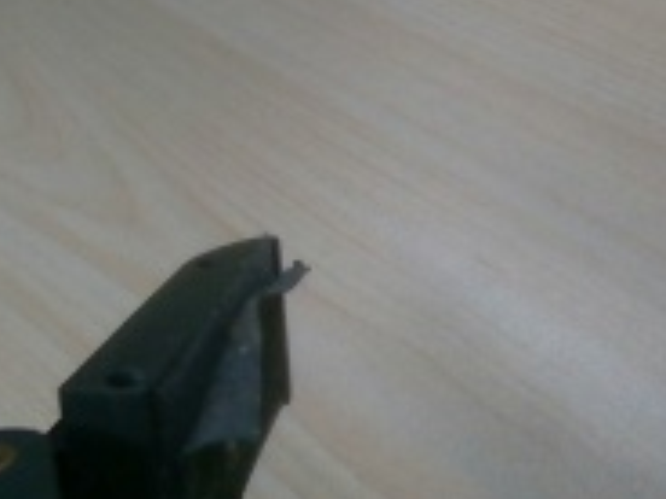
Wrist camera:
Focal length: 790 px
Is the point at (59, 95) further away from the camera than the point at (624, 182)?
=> Yes
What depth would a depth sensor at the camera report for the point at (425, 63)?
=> Roughly 7.1 in
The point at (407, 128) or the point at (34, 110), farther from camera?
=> The point at (34, 110)
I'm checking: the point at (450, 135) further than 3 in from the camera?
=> Yes
